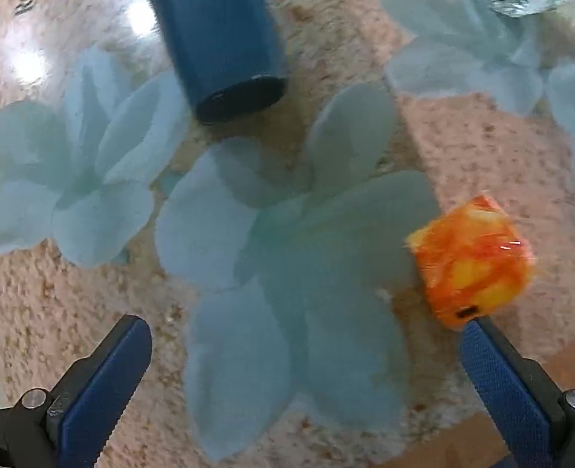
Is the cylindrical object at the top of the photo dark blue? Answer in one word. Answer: Yes
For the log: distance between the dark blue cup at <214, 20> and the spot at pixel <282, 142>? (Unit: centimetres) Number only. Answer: 8.5
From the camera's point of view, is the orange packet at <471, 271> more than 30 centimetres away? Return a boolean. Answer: False
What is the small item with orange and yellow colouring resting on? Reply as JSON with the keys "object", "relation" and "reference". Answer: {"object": "orange and yellow item", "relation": "on", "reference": "flower-patterned table"}
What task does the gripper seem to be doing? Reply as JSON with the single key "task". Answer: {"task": "picking up or moving small objects on a table"}
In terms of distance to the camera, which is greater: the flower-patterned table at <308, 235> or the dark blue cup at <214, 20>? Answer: flower-patterned table
